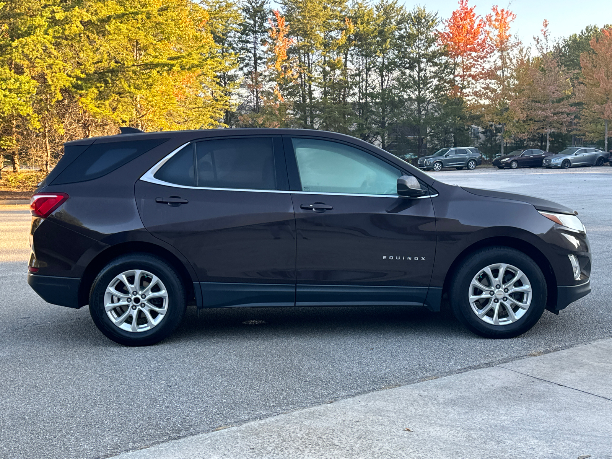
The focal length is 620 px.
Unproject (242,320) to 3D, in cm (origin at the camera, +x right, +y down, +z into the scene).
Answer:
(-61, 88, 595)

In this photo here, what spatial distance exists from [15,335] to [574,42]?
80126 millimetres

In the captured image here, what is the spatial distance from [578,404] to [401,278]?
176 cm

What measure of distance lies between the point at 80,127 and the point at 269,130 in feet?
75.9

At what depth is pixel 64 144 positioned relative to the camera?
552 cm

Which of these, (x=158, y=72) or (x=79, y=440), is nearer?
(x=79, y=440)

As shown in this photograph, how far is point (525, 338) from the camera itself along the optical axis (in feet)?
17.2

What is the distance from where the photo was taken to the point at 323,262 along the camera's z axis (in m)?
5.07

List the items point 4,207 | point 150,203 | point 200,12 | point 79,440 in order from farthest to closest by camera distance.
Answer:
1. point 200,12
2. point 4,207
3. point 150,203
4. point 79,440

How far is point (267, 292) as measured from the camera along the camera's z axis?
508 cm

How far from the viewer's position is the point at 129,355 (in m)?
4.88

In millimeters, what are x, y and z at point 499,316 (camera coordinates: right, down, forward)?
(1669, 753, 5305)

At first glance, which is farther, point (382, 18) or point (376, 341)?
point (382, 18)

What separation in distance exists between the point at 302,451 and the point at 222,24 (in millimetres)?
37545

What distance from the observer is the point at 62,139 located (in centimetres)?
2627

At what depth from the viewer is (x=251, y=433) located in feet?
11.0

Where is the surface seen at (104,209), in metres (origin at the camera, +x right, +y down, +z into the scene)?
(-1.65, -0.17, 5.05)

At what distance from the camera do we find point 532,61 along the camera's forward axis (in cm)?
5397

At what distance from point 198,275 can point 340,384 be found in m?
1.59

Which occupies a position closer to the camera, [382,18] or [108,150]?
[108,150]

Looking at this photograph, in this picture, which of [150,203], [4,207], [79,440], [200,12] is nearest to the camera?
[79,440]

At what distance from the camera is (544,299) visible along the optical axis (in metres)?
5.16

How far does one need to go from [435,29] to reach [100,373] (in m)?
58.1
